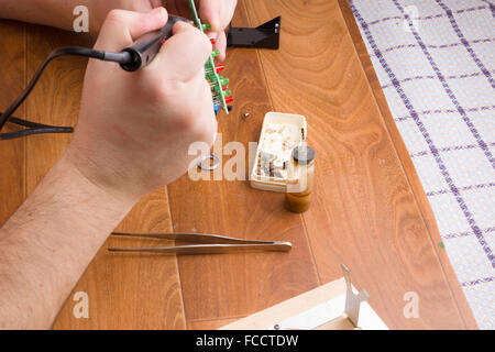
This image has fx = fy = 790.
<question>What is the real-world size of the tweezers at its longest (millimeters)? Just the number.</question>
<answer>141</answer>
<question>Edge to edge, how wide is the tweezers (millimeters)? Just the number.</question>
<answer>14</answer>
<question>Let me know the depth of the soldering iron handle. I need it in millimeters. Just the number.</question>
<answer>505</answer>
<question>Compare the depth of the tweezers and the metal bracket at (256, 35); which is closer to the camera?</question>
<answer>tweezers</answer>
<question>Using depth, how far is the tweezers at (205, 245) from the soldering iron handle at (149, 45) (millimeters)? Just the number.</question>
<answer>176</answer>
